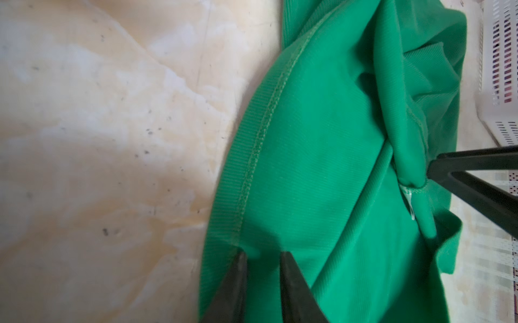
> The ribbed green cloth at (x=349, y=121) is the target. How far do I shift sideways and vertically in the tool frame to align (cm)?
right by 6 cm, then up by 5 cm
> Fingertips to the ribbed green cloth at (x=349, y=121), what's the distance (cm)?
10 cm
